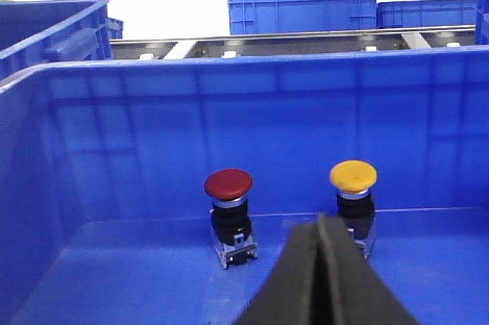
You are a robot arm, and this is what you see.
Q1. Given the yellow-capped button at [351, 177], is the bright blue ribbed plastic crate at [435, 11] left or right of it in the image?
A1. right

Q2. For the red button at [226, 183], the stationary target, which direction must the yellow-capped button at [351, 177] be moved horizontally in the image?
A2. left

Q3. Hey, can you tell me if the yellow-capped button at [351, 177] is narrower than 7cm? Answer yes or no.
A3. yes

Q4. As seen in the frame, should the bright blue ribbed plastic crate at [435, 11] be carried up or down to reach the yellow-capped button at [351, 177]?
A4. down

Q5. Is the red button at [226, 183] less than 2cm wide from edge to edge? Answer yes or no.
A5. no

